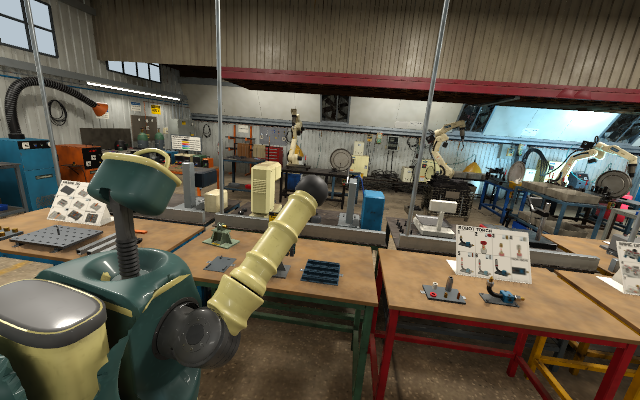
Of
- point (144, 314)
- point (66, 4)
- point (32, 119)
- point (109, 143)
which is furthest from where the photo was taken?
point (109, 143)

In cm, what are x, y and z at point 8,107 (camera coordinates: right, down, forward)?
(-454.1, -134.8, 390.7)

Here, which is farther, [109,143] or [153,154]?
[153,154]

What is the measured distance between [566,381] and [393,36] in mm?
5009

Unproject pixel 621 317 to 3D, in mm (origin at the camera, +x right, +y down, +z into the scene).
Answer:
(1487, 580, 1322)

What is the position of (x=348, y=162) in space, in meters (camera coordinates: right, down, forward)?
(0.621, -0.817, 5.840)

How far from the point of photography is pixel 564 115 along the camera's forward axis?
22.977 feet

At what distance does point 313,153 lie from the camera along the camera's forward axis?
28.161ft

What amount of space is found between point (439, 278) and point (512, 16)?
5107 millimetres

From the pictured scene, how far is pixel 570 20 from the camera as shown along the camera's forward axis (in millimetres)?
4300

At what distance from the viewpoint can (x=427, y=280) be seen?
151.3 cm

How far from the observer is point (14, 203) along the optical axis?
408.3 cm

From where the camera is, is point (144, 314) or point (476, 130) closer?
point (144, 314)

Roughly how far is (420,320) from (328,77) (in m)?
4.307

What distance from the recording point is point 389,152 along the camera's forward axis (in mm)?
8279

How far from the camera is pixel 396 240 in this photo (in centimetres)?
205.0

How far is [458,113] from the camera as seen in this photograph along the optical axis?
738.4cm

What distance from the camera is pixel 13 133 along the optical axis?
3.999 meters

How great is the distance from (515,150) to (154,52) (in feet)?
30.934

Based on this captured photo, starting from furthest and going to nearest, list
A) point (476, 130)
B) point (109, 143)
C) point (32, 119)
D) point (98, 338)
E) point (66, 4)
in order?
point (476, 130), point (109, 143), point (66, 4), point (32, 119), point (98, 338)

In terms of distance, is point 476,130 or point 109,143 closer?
point 109,143

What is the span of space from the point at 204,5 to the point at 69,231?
504.2 centimetres

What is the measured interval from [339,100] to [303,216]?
25.892 ft
